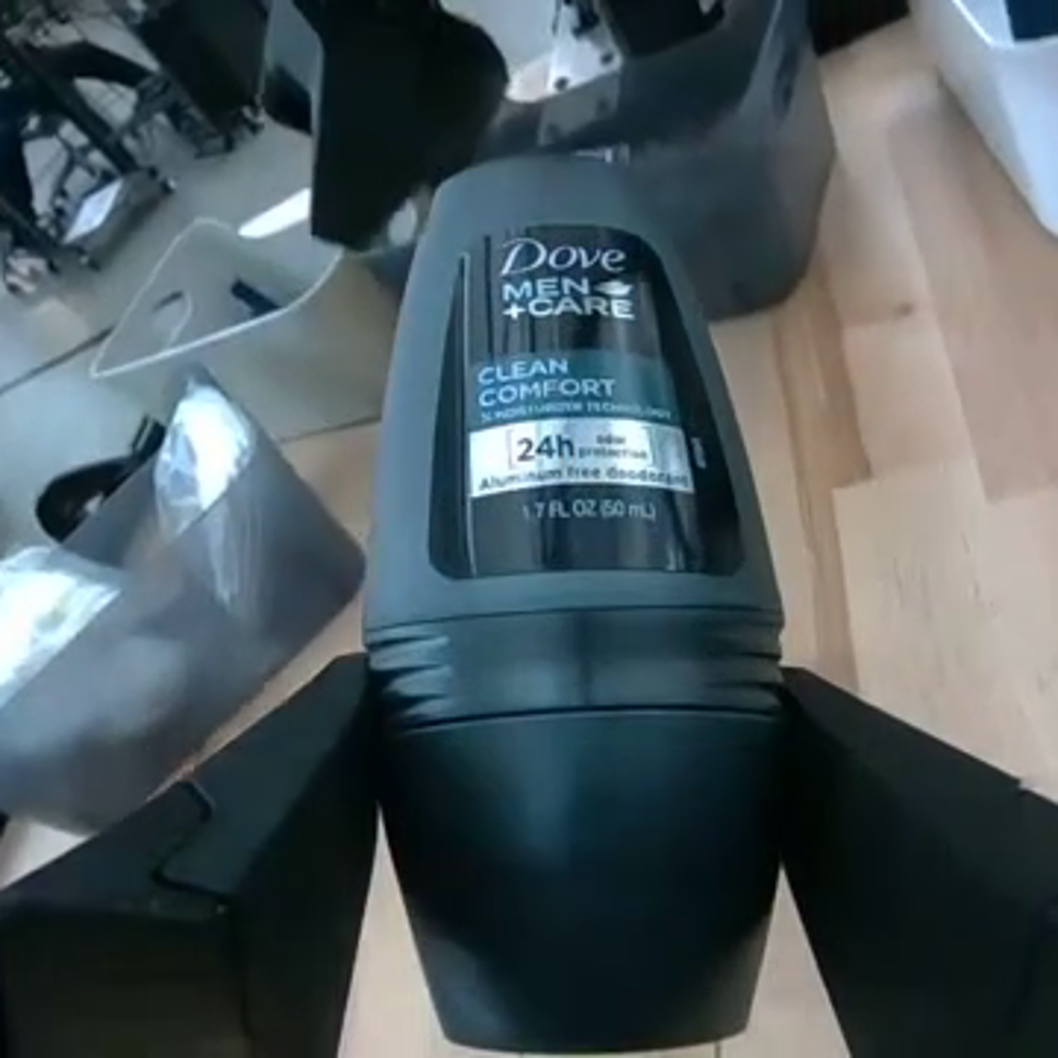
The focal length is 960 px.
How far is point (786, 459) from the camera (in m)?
0.329
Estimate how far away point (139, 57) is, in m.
4.182
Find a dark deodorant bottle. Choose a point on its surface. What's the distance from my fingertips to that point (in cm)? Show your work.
Where the fingertips would meet: at (572, 704), depth: about 11.0 cm
Dark deodorant bottle: at (571, 601), depth: about 8.8 cm
Ahead = object depth - fingertip depth = 8.8 - 11.0 = -2.2 cm
Right of the fingertips: about -0.2 cm
Down from the fingertips: about -1.3 cm
Straight-line distance = sqrt(ahead^2 + right^2 + down^2) = sqrt((-2.2)^2 + (-0.2)^2 + (-1.3)^2) = 2.6 cm
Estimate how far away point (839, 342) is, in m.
0.349
